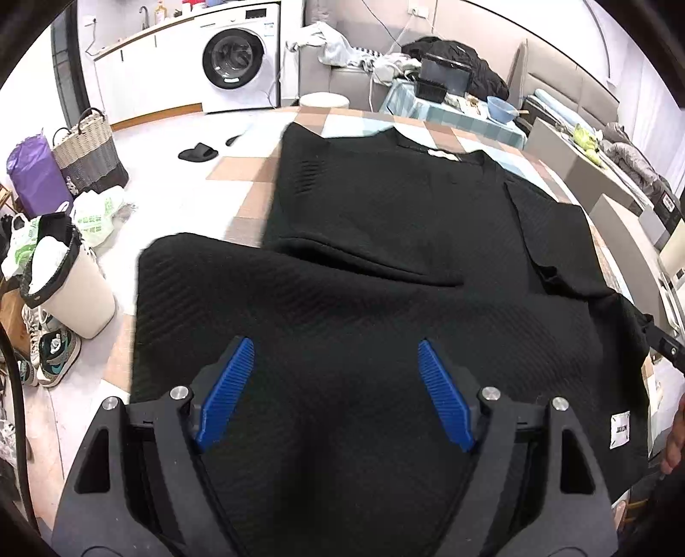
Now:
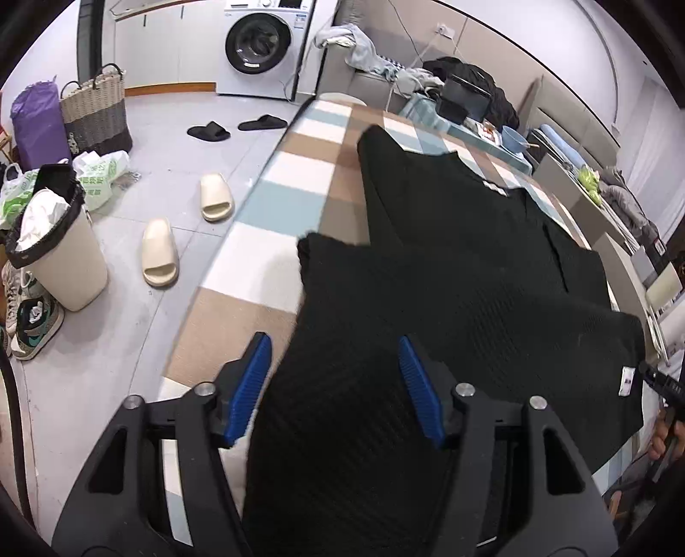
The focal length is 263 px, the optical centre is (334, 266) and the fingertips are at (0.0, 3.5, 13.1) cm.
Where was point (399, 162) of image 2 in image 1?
[308, 151]
